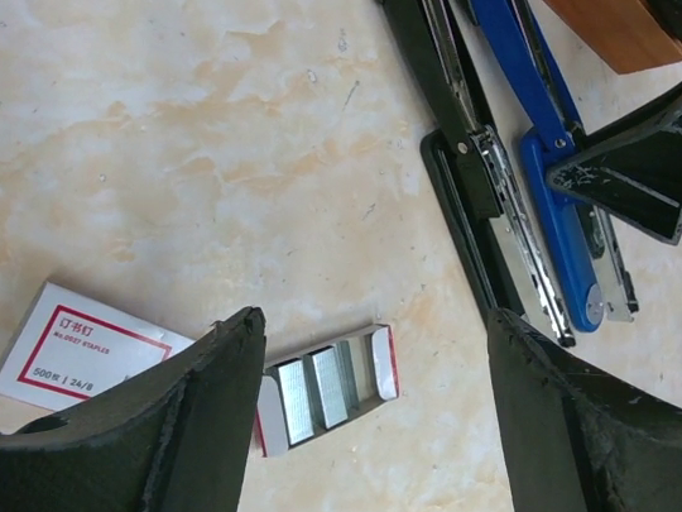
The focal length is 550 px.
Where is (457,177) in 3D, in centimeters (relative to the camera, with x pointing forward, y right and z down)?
(28.9, 6.3, -4.2)

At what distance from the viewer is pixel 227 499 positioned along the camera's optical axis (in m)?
0.113

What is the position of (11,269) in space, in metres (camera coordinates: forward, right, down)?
(0.190, -0.111, 0.005)

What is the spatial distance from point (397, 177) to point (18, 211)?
0.546 ft

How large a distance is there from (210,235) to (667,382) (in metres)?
0.422

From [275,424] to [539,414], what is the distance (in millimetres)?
155

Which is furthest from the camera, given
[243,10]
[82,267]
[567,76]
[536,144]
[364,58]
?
[567,76]

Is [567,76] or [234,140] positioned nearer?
[234,140]

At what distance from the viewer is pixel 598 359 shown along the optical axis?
1.277ft

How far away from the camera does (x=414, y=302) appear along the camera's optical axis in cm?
28.9

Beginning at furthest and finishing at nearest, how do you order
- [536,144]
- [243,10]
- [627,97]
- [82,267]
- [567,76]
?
1. [627,97]
2. [567,76]
3. [536,144]
4. [243,10]
5. [82,267]

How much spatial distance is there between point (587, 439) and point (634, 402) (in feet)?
0.036

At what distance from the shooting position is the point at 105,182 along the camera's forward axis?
0.204 m

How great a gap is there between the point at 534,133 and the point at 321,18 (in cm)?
13.9

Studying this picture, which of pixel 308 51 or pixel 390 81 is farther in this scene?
pixel 390 81

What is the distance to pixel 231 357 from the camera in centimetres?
11.3

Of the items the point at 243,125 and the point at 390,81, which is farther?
the point at 390,81

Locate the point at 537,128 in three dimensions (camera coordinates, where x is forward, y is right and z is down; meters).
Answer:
(0.304, 0.112, -0.073)

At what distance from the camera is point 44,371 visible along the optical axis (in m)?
0.184

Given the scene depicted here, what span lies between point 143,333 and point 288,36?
140mm

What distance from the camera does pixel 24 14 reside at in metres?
0.189

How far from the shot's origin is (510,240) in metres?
0.289

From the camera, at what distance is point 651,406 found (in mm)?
81
